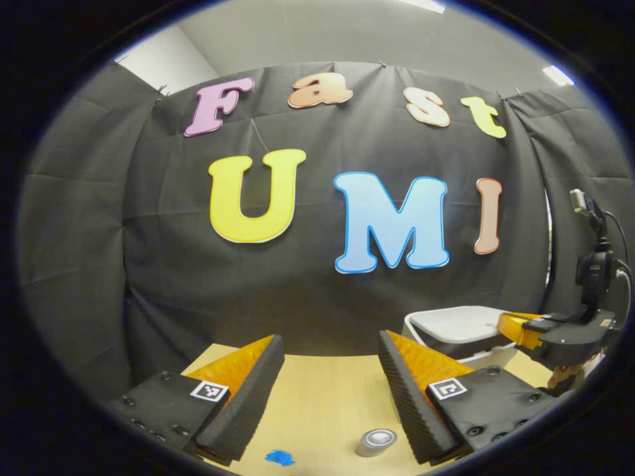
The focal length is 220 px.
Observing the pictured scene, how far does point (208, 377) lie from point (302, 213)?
593 millimetres

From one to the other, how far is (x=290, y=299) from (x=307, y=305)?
0.06 metres

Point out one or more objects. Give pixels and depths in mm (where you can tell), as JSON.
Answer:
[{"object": "blue paper scrap", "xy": [280, 456]}, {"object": "wooden desktop", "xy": [329, 402], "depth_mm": 402}, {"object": "white bin", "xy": [488, 359]}, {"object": "pop can", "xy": [376, 441]}]

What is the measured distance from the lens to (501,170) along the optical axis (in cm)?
58.1

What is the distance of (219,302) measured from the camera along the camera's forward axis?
66.2 centimetres

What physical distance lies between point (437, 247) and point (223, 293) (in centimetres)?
74.2

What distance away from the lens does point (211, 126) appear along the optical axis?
0.67m

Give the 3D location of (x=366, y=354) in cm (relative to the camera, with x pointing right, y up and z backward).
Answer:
(16.8, -46.9, -63.5)

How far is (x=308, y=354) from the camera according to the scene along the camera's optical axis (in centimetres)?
64.9

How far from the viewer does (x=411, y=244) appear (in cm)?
61.9

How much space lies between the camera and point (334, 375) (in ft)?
1.74

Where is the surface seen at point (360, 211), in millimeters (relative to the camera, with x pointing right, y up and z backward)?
(129, 91, -631)

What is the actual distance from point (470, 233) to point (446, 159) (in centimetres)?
31.2

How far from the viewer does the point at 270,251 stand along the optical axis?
0.65 metres

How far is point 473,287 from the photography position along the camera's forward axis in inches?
23.32
